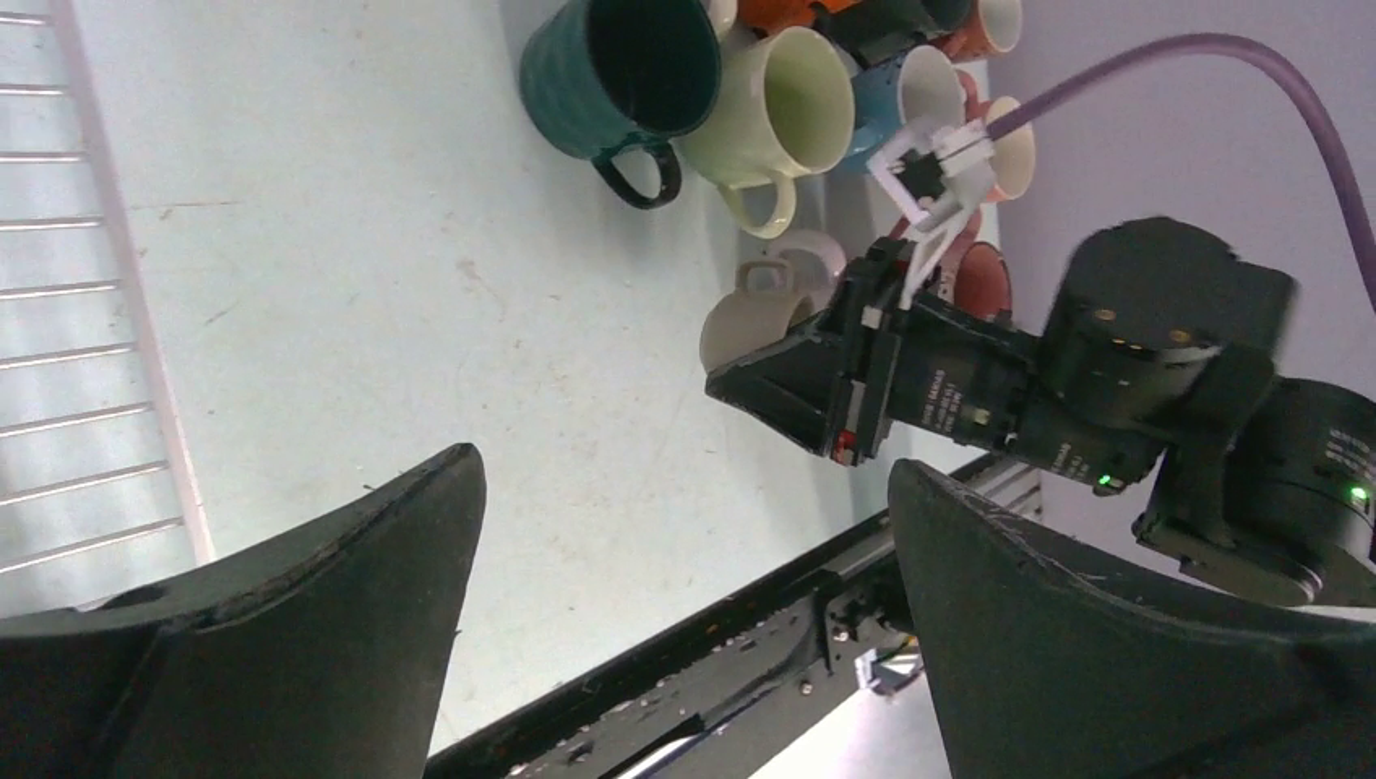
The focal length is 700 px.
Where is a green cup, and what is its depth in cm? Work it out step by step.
Pixel: (623, 55)
Edges: (524, 104), (713, 104)
Size in pixels = 713 - 524 = 189 px
Real size ≈ 10.8 cm
Depth = focal length · real size / size in pixels = 700 · 10.8 / 189 = 40.0 cm
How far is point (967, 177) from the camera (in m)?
0.27
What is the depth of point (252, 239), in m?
0.33
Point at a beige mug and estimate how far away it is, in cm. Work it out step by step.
Pixel: (771, 138)
Edges: (719, 191), (833, 47)
Size in pixels = √((833 - 719)² + (191 - 47)²) = 184 px
Real size ≈ 11.5 cm
Depth = focal length · real size / size in pixels = 700 · 11.5 / 184 = 43.8 cm
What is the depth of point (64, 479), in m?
0.29
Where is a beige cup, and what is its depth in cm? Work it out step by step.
Pixel: (752, 317)
Edges: (703, 330), (797, 282)
Size in pixels = √((797 - 703)² + (330 - 282)²) = 106 px
Real size ≈ 6.0 cm
Depth = focal length · real size / size in pixels = 700 · 6.0 / 106 = 39.6 cm
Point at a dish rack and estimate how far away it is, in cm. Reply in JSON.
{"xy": [103, 518], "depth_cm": 29.7}
